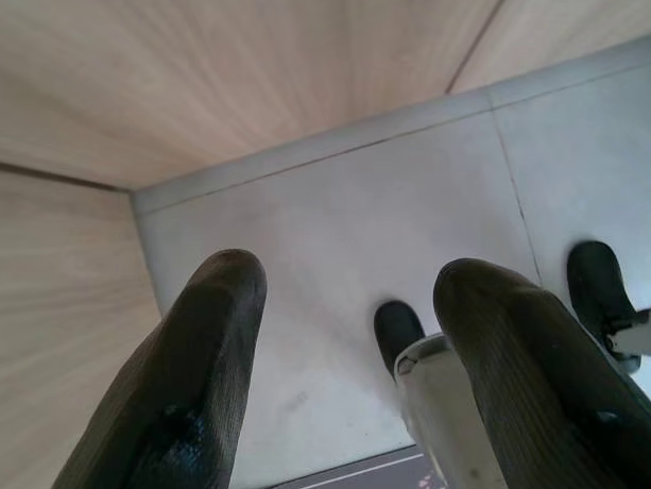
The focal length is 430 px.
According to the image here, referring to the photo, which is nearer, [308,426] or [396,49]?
[396,49]

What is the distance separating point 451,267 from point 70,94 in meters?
0.335

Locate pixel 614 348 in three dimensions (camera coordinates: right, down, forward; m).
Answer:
(0.395, 0.142, 0.584)

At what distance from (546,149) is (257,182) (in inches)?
16.59

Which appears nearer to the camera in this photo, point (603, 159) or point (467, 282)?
point (467, 282)

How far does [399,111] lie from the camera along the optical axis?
625 millimetres

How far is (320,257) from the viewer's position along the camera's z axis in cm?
63.9

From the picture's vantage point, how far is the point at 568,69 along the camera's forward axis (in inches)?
23.99

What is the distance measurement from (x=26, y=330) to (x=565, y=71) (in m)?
0.723

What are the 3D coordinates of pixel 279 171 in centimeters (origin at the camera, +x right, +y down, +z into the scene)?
(-6.8, -10.8, 64.0)

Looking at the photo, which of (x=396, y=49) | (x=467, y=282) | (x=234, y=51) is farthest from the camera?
(x=396, y=49)

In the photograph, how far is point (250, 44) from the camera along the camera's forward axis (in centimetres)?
31.6

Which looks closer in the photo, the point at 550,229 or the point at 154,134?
the point at 154,134

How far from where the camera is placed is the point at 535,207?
0.617 meters

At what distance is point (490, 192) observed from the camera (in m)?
0.620

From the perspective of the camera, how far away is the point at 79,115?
1.180 ft

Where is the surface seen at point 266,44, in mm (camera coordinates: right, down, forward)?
(-45, -150, 322)

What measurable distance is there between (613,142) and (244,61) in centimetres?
54.3

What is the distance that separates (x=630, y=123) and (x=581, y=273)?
22.3cm

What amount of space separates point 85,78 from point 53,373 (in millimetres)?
265

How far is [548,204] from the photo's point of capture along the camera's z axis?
61.5 centimetres

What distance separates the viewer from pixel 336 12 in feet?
0.992

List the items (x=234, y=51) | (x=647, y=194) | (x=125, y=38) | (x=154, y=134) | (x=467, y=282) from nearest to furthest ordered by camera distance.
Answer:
(x=467, y=282) → (x=125, y=38) → (x=234, y=51) → (x=154, y=134) → (x=647, y=194)
